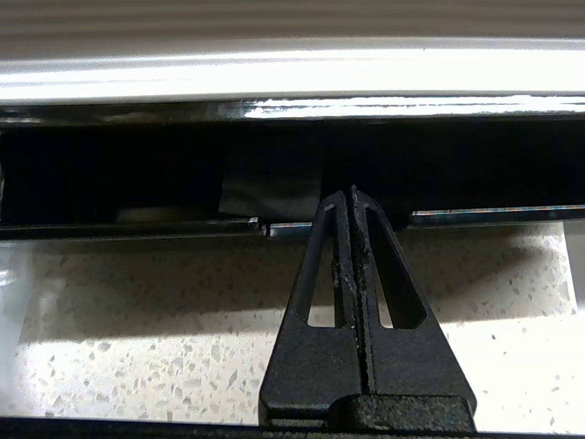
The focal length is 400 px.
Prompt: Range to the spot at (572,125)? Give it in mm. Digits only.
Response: 115

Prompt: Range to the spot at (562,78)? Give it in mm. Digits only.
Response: 111

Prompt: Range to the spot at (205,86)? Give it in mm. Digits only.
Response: 113

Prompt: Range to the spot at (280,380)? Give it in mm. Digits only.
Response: 71

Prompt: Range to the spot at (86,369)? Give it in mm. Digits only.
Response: 161

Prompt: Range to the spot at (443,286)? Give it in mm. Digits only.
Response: 167

